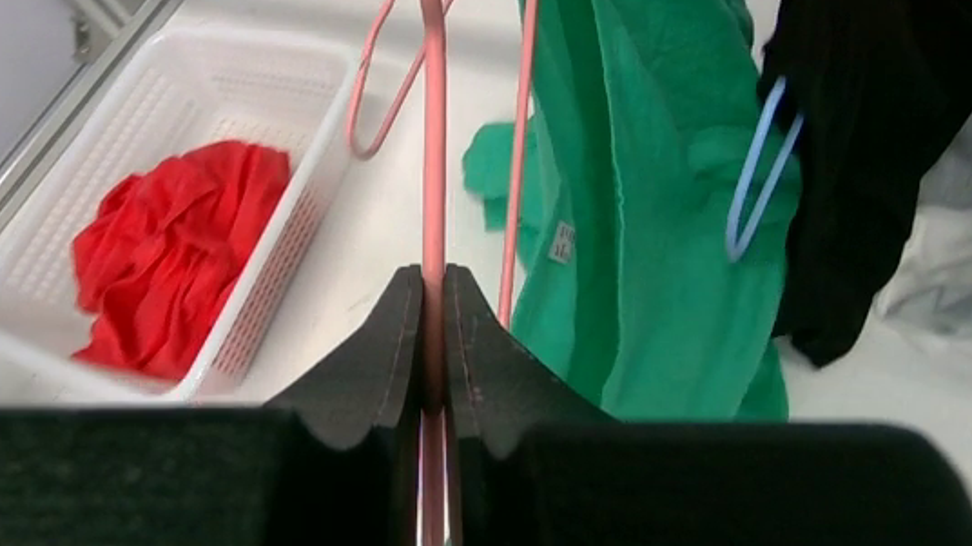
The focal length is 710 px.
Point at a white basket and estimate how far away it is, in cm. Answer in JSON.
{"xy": [202, 86], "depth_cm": 75.3}
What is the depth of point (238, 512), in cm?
3.2
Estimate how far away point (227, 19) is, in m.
0.88
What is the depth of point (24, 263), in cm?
63.4
